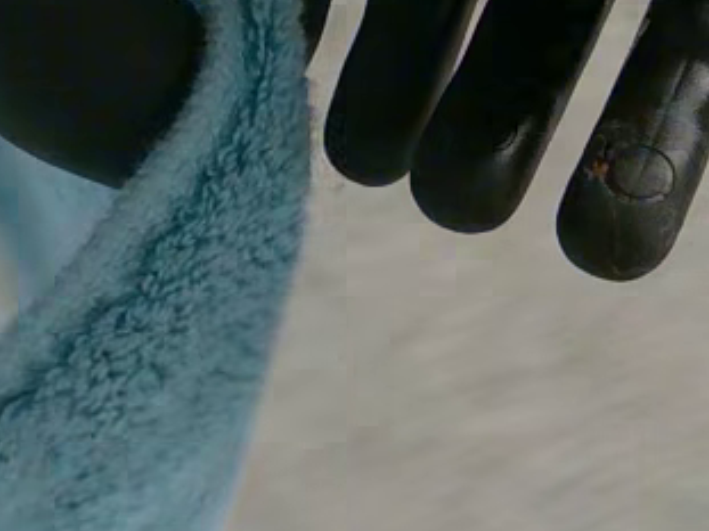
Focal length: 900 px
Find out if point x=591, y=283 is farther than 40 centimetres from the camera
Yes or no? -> Yes.
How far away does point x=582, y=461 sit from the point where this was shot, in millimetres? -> Approx. 586 millimetres.
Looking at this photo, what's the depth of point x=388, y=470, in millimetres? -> Approx. 586 millimetres.
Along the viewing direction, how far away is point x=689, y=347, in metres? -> Approx. 0.585 metres.
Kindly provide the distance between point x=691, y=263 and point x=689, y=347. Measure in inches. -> Approx. 2.1 inches.
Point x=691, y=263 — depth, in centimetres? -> Approx. 58.4 centimetres.
